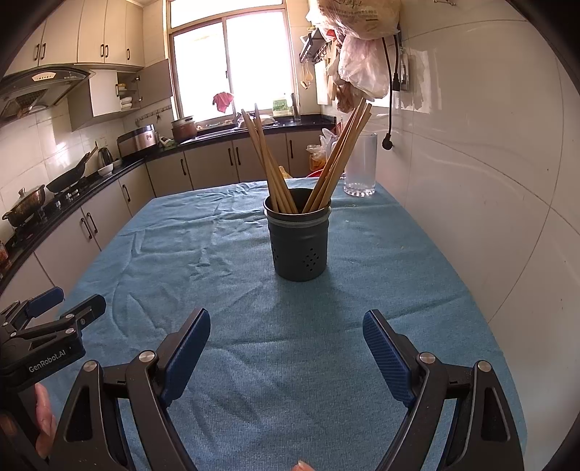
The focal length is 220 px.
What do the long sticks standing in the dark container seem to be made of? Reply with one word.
Wood

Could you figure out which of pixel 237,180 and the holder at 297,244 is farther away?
pixel 237,180

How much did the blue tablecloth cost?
I can't tell the price of the tablecloth from the photo.

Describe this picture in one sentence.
A gripper reaches over a table with a blue cover holding a dark pot of long sticks, in a kitchen with pale cabinets, a stove and a bright window.

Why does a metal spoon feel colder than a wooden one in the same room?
Metal conducts heat away from your hand faster than wood does.

